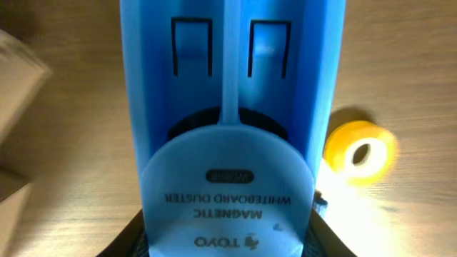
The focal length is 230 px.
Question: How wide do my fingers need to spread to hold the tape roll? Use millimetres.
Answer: 59 millimeters

